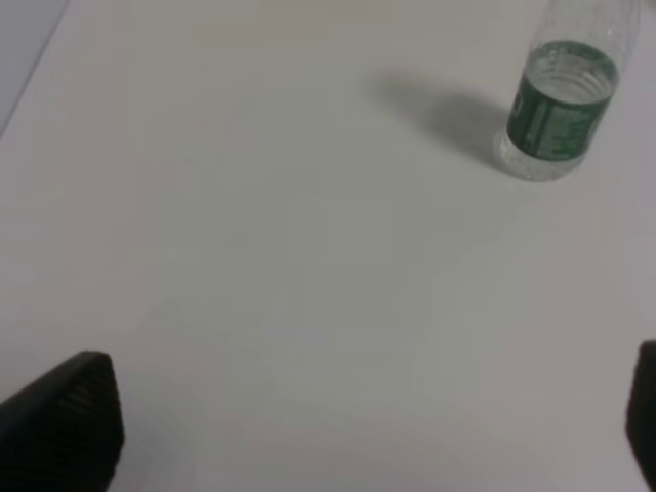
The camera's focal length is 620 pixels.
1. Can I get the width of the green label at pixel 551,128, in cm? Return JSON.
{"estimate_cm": 5.4}
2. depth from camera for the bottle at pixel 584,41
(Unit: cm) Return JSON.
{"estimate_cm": 37.9}
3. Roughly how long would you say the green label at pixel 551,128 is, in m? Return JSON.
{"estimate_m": 0.081}
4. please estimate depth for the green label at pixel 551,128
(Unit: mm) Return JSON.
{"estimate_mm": 412}
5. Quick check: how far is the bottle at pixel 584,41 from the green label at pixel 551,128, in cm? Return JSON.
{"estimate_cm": 5.8}
